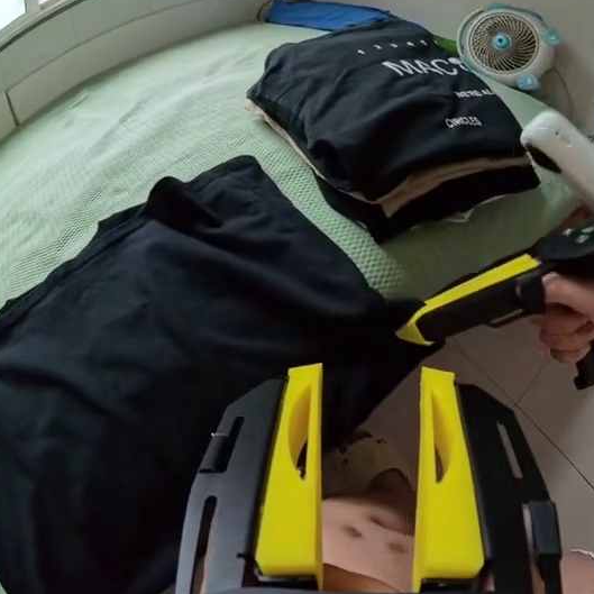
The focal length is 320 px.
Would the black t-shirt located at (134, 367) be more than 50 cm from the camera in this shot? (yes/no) No
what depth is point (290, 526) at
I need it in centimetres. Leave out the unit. 6
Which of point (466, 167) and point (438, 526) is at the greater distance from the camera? point (466, 167)
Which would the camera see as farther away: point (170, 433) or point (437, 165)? point (437, 165)
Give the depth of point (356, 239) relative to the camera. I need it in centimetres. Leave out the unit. 34
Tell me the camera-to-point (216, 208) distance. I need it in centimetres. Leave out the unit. 38
